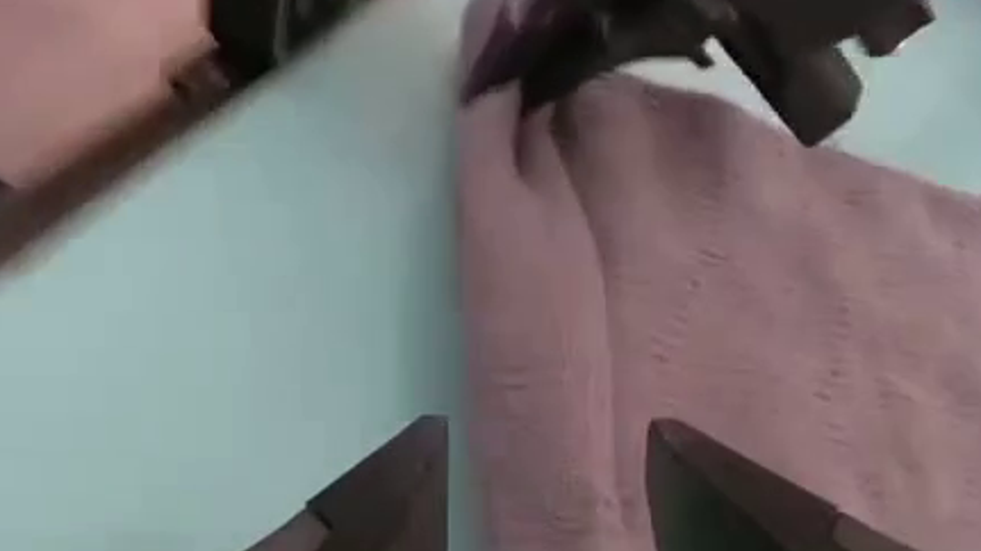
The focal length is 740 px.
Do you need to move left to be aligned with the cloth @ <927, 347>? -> no
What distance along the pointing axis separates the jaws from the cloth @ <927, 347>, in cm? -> 19.5 centimetres
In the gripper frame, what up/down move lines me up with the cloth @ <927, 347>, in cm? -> 6.4 centimetres down
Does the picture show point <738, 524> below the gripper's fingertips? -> yes
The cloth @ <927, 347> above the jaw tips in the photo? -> yes
